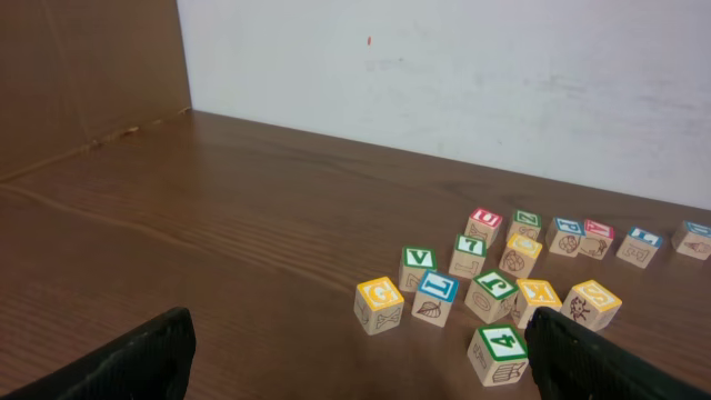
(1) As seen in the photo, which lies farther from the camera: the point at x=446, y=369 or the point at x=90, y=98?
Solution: the point at x=90, y=98
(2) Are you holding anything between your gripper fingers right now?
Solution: No, there is nothing held between my gripper fingers.
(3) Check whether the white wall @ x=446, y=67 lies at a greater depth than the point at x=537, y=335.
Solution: yes
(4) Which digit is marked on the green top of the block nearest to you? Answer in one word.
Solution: Four
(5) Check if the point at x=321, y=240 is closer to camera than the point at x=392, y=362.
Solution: no
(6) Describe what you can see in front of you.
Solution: A group of wooden alphabet blocks with colored faces is scattered across the right side of a dark brown wooden surface. A white wall or panel stands behind the surface, with a brown panel at the left. Two black gripper fingers show at the bottom of the view.
